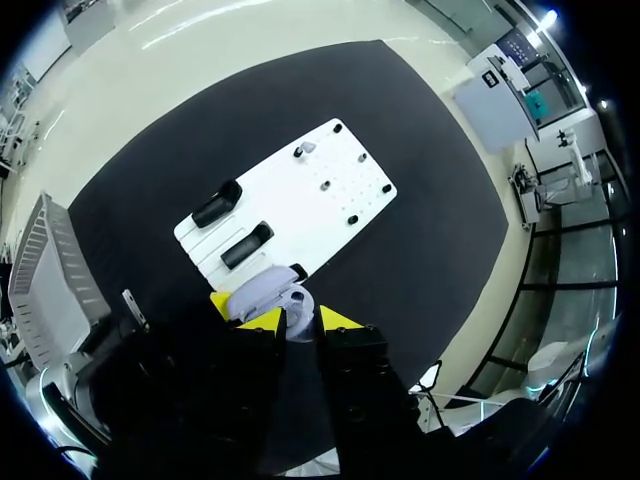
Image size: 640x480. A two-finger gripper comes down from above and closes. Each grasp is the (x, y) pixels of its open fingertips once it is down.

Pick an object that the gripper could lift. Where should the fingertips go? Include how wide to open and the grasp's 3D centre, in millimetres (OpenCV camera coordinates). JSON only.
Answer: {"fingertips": [[301, 169], [304, 139]], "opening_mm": 49, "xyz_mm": [-7, -109, 275]}

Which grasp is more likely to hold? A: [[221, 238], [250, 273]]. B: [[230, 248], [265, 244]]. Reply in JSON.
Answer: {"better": "A", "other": "too_narrow"}

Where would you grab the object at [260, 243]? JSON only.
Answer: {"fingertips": [[236, 232], [259, 260]]}

